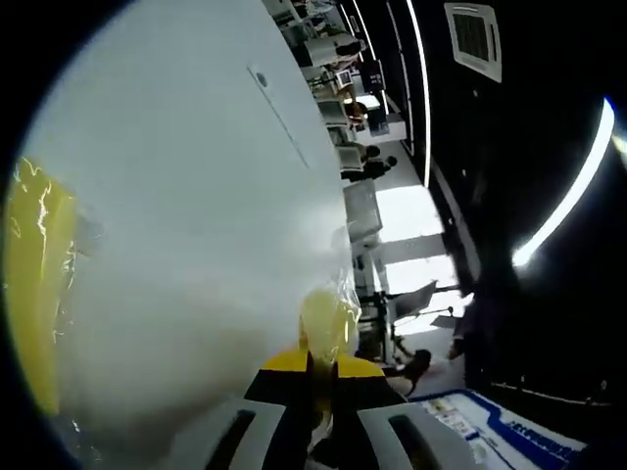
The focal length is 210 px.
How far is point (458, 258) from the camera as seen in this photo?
11.919 feet

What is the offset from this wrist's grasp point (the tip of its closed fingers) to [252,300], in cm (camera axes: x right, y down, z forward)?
(-7.0, -0.3, 7.3)

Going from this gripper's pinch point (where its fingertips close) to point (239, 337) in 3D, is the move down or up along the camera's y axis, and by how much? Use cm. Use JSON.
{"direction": "down", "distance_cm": 2.6}

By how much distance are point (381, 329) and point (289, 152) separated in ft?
2.28

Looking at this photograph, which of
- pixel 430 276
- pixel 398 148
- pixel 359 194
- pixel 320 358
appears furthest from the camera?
pixel 398 148

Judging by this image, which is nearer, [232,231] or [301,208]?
[232,231]

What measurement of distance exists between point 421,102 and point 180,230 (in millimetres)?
4912

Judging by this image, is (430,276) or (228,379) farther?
(430,276)

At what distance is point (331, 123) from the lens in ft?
6.49

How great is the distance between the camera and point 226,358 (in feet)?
0.47

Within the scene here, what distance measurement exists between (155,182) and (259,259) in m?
0.14

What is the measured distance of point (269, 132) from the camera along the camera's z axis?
28.4 cm

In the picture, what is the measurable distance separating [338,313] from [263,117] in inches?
12.06

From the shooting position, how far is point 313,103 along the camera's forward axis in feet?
2.11

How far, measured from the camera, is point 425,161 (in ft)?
12.68

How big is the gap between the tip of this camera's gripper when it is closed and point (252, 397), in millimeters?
68

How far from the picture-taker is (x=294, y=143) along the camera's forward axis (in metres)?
0.39

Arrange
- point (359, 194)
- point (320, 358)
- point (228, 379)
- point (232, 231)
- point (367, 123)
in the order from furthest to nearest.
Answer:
point (367, 123)
point (359, 194)
point (232, 231)
point (228, 379)
point (320, 358)

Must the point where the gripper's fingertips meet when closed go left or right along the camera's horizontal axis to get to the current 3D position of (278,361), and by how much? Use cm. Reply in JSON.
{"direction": "left", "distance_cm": 2.0}

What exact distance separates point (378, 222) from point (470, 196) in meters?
2.63

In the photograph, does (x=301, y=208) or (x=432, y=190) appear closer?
(x=301, y=208)

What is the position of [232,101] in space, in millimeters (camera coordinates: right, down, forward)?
(-114, -190, 188)

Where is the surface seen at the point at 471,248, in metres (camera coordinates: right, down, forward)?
(2.573, -0.090, 2.952)

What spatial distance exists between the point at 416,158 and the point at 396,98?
2032 millimetres

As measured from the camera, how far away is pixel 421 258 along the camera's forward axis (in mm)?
3985

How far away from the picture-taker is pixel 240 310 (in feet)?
0.58

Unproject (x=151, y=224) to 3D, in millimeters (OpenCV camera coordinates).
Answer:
(-112, -19, 99)
